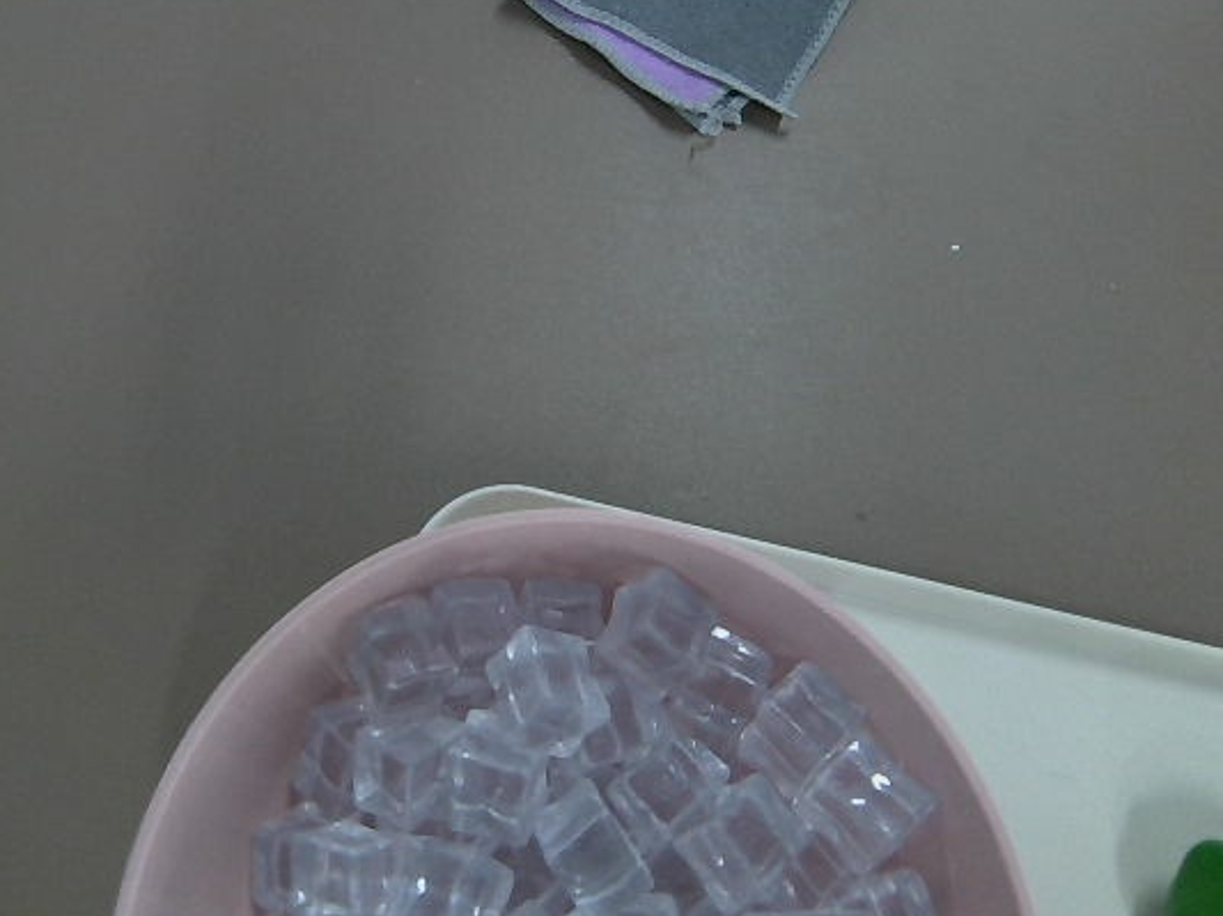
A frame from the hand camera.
The true length of the ice at (806, 717), not its pixel size, is 29 mm.
From the viewpoint of this photo, the ice at (806, 717) is 268 mm away.
